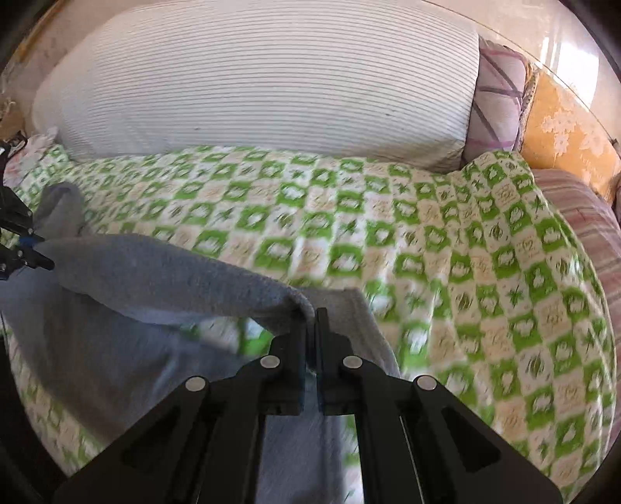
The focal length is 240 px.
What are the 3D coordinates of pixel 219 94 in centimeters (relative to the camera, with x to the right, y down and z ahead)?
(-17.7, -32.1, 37.1)

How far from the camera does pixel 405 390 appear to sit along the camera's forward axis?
68 mm

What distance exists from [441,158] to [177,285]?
0.475m

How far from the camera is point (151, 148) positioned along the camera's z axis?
0.461 m

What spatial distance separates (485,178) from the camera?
28.3cm

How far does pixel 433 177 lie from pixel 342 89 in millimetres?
223

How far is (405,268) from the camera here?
247 mm

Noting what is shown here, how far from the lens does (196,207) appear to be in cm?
30.2

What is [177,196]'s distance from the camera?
0.317 meters

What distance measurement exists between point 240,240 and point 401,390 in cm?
23.9

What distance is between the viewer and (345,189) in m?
0.325

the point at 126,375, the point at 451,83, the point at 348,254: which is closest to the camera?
the point at 126,375

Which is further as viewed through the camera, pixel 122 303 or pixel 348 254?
pixel 348 254

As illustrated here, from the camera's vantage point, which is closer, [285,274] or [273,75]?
[285,274]

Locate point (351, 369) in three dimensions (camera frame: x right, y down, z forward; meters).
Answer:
(0.015, 0.039, 0.076)

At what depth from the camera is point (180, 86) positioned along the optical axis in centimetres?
35.1

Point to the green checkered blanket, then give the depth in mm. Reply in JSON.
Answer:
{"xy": [427, 240], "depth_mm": 271}

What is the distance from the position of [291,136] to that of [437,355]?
0.431 metres
